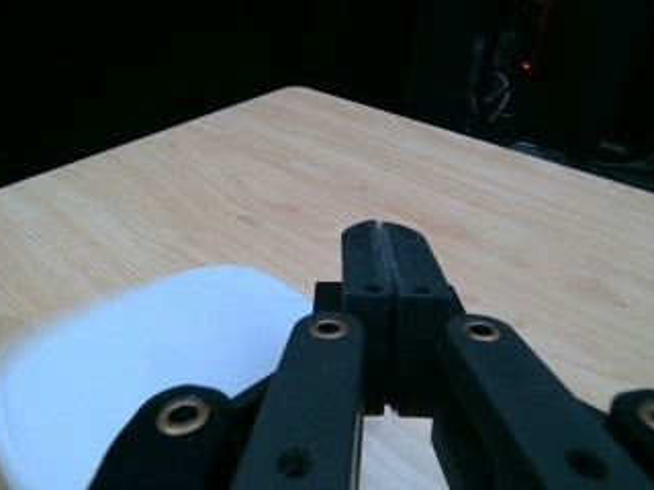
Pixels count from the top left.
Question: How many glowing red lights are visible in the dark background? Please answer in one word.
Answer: One

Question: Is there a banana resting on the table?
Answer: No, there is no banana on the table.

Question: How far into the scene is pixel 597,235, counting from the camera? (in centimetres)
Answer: 36.8 cm.

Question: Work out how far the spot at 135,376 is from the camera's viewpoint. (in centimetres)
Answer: 26.9 cm.

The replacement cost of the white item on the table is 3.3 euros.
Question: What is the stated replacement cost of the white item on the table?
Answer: 3.3 euros

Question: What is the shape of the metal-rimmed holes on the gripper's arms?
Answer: The metal-rimmed holes are circular.

